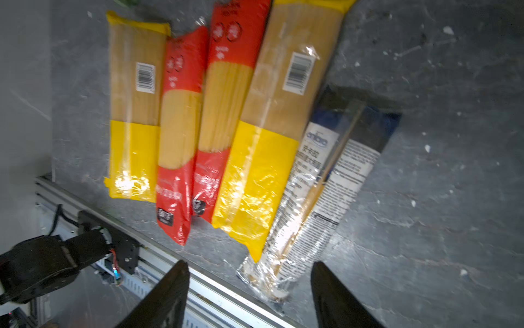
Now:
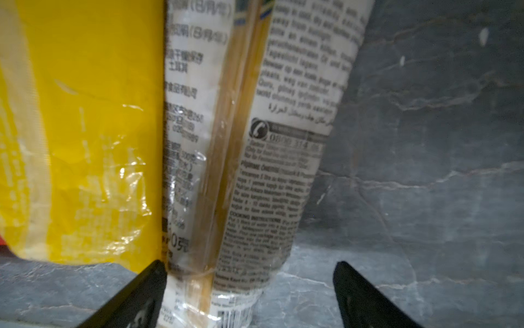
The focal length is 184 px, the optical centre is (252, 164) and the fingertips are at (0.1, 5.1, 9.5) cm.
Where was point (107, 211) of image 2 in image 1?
[253, 223]
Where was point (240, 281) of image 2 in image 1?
[293, 266]
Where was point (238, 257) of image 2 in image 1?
[295, 256]
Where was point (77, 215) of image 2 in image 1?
[243, 221]
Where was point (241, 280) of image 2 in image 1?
[293, 266]
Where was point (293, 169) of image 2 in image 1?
[322, 230]
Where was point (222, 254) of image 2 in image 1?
[289, 252]
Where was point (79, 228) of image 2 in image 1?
[243, 225]
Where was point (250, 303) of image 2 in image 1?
[293, 280]
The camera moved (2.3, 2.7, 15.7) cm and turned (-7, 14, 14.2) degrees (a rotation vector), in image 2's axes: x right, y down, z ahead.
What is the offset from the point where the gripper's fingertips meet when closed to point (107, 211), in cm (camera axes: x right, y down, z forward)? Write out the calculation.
In image 1: (253, 223)
Lens distortion: small
Without the rotation = (253, 223) rotated by (7, -14, -14.2) degrees = (220, 204)
Parallax in x = 220 − 107 = 113 px
Pixels from centre = 220 − 252 = -32 px
Depth = (focal length × move right − pixels from centre × move ahead) ÷ parallax = (184 × 2.3 − (-32) × 15.7) ÷ 113 = (423.2 − (-502.4)) ÷ 113 = 925.6 ÷ 113 = 8.2 cm
Right of the camera = (x − centre x) × depth ÷ focal length = (107 − 252) × 8.2 ÷ 184 = -6.5 cm
Down from the camera = (y − centre y) × depth ÷ focal length = (211 − 164) × 8.2 ÷ 184 = 2.1 cm
From the fingertips = (right, down, depth) − fingertips = (-6.5, 2.1, 8.2) − (0.1, 5.1, 9.5) = (-6.6, -3.0, -1.3) cm
Between the fingers? no
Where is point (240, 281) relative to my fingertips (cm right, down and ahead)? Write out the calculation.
In image 1: (293, 266)
Lens distortion: small, but non-square pixels can throw off triangulation
Depth by eye ≈ 9.2 cm
Right of the camera ≈ -0.6 cm
Down from the camera ≈ 5.4 cm
From the fingertips = (right, down, depth) − fingertips = (-0.6, 5.4, 9.2) − (0.1, 5.1, 9.5) = (-0.7, 0.3, -0.3) cm
Between the fingers? yes
